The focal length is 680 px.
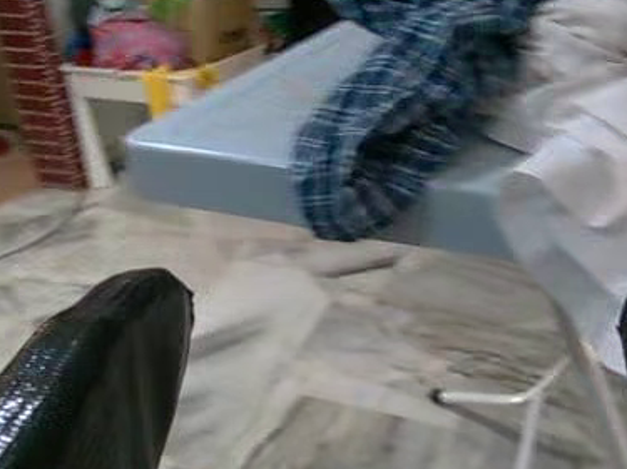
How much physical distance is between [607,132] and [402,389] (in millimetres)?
1056

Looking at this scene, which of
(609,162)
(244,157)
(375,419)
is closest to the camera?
(609,162)

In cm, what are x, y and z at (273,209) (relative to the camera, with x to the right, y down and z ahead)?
(-2.6, -1.5, 44.7)

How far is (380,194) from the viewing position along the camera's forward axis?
0.381 m

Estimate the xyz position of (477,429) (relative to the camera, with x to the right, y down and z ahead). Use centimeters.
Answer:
(30.6, 36.7, 124.8)

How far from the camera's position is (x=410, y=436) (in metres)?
1.240

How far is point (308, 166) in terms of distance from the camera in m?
0.407

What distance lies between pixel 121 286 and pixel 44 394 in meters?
0.026

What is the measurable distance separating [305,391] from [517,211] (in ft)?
3.497

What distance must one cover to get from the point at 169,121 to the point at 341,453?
0.855 metres

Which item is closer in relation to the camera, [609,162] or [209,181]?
[609,162]

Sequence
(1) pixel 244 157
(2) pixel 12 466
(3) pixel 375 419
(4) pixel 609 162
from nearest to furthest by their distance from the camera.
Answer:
(2) pixel 12 466
(4) pixel 609 162
(1) pixel 244 157
(3) pixel 375 419

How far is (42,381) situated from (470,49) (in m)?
0.397

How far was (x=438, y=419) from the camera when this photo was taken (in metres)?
1.273

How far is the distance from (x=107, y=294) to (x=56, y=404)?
0.078ft

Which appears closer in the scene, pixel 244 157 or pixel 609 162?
pixel 609 162

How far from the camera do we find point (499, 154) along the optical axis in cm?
43.0

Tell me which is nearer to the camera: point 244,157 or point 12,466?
point 12,466

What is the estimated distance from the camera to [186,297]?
105mm

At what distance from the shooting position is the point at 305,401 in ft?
4.385

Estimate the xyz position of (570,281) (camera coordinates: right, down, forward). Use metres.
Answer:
(0.137, 0.025, 0.359)

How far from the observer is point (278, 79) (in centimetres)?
60.9

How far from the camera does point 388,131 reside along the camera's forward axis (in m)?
0.383
